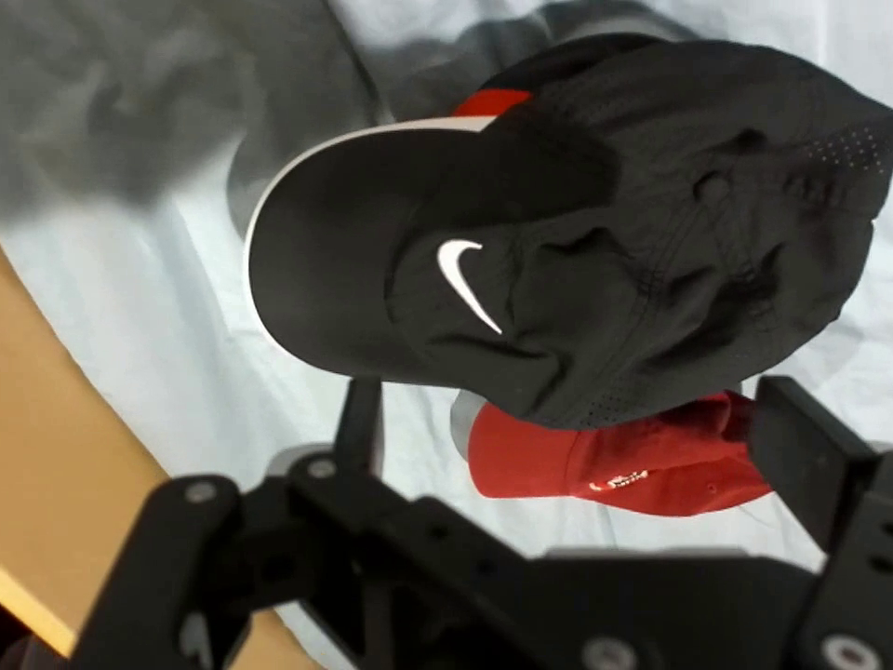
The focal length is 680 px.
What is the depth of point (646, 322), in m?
0.291
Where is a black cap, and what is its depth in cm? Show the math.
Location: (574, 257)
Endpoints: (251, 296), (887, 189)
Apparent span = √((887 - 251)² + (296 - 189)²) = 645 px
True span ≈ 28.2 cm
Distance = focal length · true span / apparent span = 680 · 28.2 / 645 = 29.7 cm
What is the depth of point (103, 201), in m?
0.383
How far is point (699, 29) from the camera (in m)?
0.370
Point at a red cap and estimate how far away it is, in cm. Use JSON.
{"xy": [665, 466], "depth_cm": 41.9}
